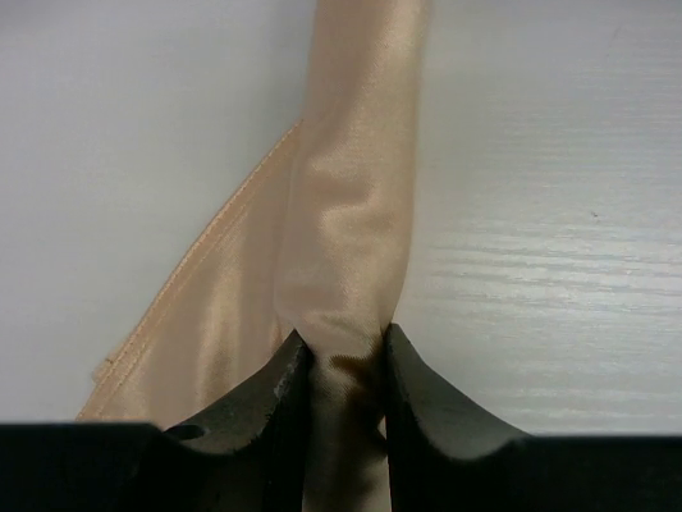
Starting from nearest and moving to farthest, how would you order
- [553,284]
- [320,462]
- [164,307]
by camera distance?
[320,462] → [553,284] → [164,307]

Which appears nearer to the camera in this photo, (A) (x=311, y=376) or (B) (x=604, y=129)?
(A) (x=311, y=376)

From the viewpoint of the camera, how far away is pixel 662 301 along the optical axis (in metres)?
0.142

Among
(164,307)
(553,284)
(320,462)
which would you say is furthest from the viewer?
(164,307)

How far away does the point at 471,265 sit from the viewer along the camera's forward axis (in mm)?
154

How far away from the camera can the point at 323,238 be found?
0.132m

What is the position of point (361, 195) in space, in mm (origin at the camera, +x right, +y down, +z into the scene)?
(6, -16, 135)

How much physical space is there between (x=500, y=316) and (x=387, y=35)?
0.089 meters

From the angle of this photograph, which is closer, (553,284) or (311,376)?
(311,376)

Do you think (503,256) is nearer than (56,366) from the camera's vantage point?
Yes

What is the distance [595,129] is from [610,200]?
0.075ft

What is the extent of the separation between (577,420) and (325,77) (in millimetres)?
124

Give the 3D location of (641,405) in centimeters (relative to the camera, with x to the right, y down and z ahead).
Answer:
(8.5, 4.2, 13.8)

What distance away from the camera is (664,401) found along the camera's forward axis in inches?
5.39

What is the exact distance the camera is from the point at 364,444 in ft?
0.412

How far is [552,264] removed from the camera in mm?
150

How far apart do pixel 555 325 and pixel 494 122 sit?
6.7 centimetres

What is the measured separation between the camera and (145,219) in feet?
0.585

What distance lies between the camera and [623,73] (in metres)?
0.156

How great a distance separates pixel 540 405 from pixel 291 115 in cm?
12.3

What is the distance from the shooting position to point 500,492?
0.043 m

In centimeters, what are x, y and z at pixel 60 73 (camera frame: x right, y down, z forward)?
(-10.8, -7.0, 19.7)

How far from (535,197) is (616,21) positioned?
6.3 centimetres
